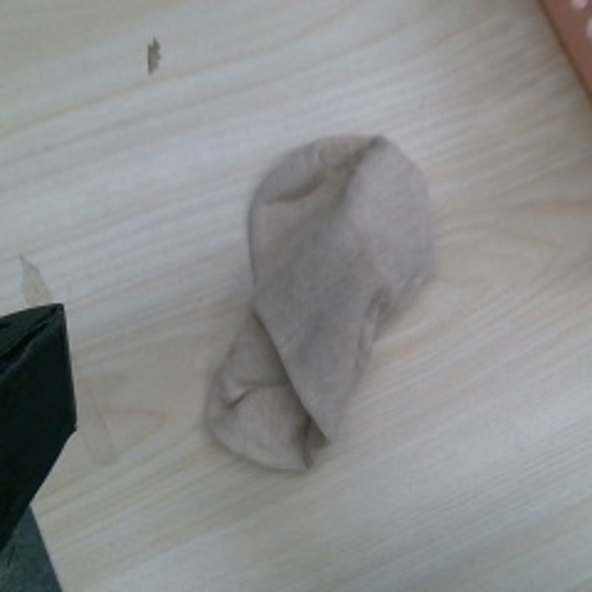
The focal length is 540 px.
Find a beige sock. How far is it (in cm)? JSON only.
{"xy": [341, 247], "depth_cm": 19.5}
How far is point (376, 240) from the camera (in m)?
0.195
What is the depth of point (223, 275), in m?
0.222
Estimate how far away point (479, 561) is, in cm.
21.4
